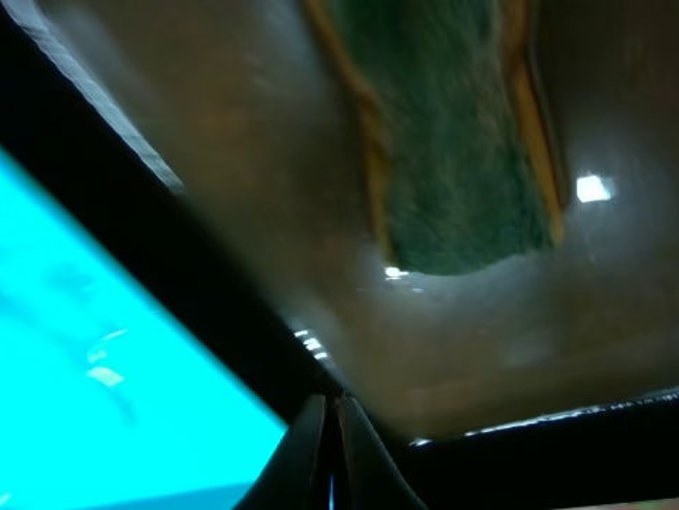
Input: what is distance of the surface at (270, 208) to the camera
Tell me briefly.
Output: Roughly 16 cm.
Input: Out of the surface at (409, 444) and the surface at (613, 337), which one is the farther away? Answer in a sentence.
Output: The surface at (409, 444) sits farther back.
Input: How far apart, point to point, are the surface at (409, 444) and the surface at (355, 326)? Tell me briefly.
Output: Around 8 cm.
Input: Give the 3D distance separating the surface at (270, 208) and the surface at (79, 53). Tell me briefly.
Output: Estimated: 8 cm.
Input: Which of the surface at (79, 53) and the surface at (355, 326) is the camera farther from? Answer in a sentence.
Output: The surface at (355, 326) is deeper.
Input: Tell me how far into the scene the surface at (246, 242) sits, measured from the camera. Answer in a sentence.
Output: I'd say 17 cm.
Input: Depth of the surface at (333, 242) from the viewer? Answer in a sentence.
Output: I'd say 17 cm.
Input: Measure the straight-line distance from the surface at (613, 337) to the surface at (333, 242). Tell me briefly.
Output: Approximately 11 cm.
